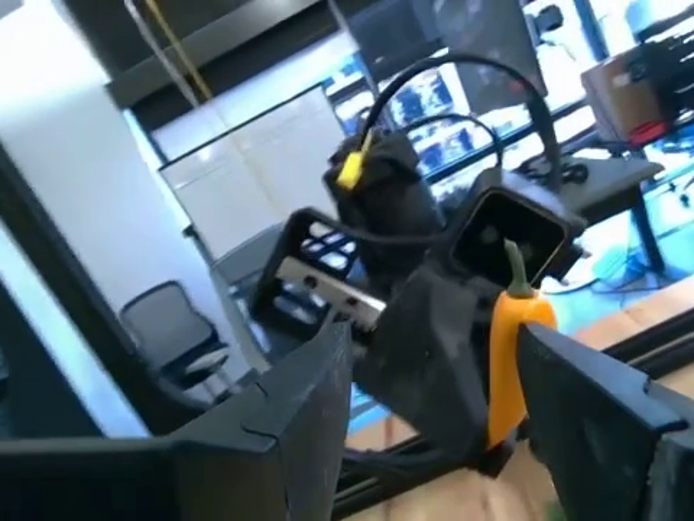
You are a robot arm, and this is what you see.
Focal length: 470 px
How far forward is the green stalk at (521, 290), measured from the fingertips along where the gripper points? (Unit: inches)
Approx. 1.0in
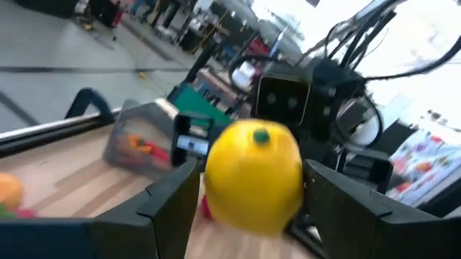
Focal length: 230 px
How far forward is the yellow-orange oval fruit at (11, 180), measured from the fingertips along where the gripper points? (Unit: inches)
Approx. 5.1in
